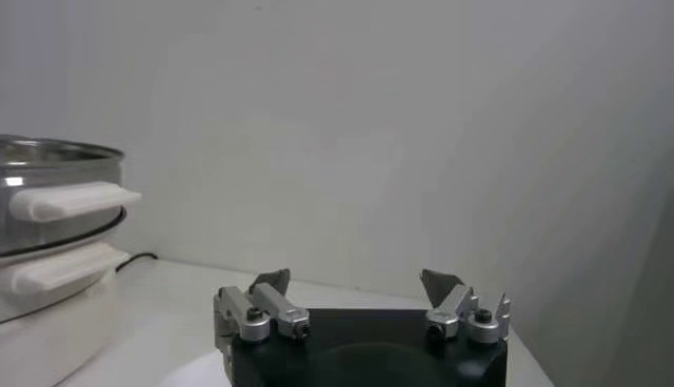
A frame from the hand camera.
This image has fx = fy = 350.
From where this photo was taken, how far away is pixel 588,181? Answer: 56.1 cm
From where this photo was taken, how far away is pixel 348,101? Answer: 57.7 cm
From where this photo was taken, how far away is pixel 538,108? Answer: 54.9 cm
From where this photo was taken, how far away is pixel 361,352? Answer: 13.5 cm
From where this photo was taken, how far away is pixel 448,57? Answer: 54.9 cm
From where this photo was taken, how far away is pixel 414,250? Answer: 61.0 cm
